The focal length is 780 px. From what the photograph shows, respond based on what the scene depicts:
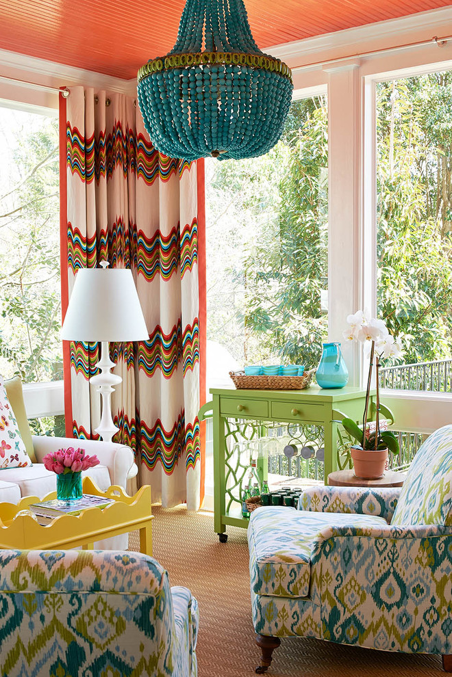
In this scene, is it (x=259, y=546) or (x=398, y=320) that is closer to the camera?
(x=259, y=546)

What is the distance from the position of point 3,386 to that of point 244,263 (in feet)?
5.40

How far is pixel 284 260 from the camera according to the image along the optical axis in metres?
4.60

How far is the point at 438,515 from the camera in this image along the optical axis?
8.23 feet

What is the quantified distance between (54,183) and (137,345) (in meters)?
1.13

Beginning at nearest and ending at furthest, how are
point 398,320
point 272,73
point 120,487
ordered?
point 272,73, point 120,487, point 398,320

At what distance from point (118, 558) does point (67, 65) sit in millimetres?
3948

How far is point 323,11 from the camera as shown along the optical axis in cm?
385

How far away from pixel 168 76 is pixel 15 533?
166 centimetres

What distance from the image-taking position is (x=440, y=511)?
2.51 meters

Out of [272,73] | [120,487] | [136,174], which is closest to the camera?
[272,73]

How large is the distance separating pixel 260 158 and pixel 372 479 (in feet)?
7.09

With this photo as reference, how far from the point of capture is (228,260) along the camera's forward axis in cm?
486

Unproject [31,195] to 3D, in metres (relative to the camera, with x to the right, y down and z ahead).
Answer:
(-1.16, -0.86, 4.66)

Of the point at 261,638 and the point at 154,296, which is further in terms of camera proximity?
the point at 154,296

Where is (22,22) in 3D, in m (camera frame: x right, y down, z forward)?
(-1.03, -1.60, 3.94)

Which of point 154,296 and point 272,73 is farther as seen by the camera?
point 154,296

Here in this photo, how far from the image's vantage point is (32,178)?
4660mm

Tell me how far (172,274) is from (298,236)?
85cm

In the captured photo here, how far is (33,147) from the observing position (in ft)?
15.3

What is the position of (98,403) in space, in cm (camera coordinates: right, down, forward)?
(-78, 40, 474)

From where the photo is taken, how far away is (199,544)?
415 cm

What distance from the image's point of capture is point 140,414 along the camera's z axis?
5.00 metres
